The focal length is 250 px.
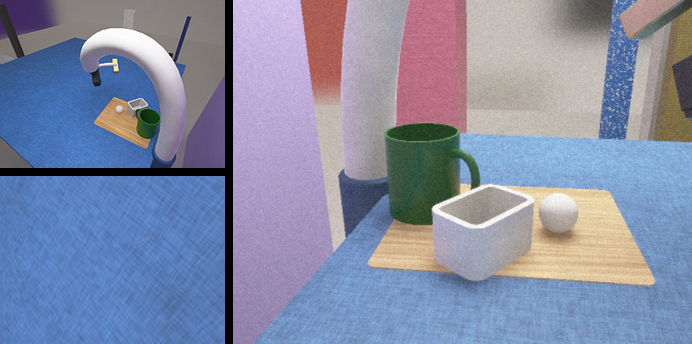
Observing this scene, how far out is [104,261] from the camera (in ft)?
0.94

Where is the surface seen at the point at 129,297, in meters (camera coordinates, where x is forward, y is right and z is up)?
(0.265, 0.018, -0.040)

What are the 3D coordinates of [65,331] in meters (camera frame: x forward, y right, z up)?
(0.324, -0.059, -0.090)

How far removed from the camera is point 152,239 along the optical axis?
250 millimetres

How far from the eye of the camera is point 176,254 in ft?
0.77

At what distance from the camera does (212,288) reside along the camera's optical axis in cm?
21.3

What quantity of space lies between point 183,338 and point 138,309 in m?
0.05

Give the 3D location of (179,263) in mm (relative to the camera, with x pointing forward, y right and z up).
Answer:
(232, 62, -4)

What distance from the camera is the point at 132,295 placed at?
263 millimetres

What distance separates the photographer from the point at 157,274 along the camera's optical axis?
246 millimetres

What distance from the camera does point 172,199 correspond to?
0.24 m

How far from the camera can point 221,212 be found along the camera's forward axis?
0.21 m

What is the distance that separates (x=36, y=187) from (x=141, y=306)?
0.23m

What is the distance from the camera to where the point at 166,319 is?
239mm
